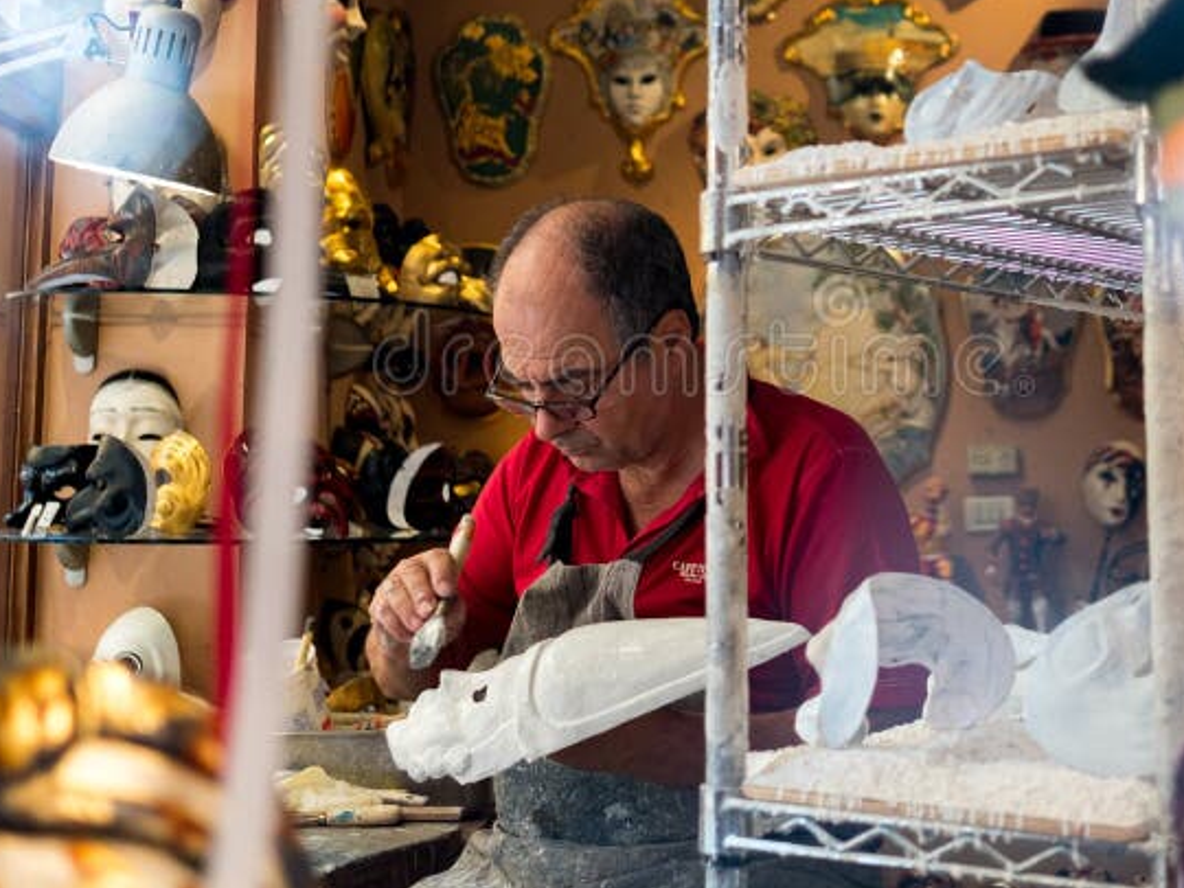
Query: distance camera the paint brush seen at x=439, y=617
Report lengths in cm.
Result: 197.4
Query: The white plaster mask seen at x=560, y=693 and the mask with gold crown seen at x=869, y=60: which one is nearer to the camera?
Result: white plaster mask
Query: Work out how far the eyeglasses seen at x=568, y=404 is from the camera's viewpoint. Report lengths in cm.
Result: 198.1
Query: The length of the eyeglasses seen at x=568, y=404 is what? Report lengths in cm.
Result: 12.4
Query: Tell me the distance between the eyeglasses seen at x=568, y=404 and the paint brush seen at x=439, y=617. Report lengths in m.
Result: 0.190
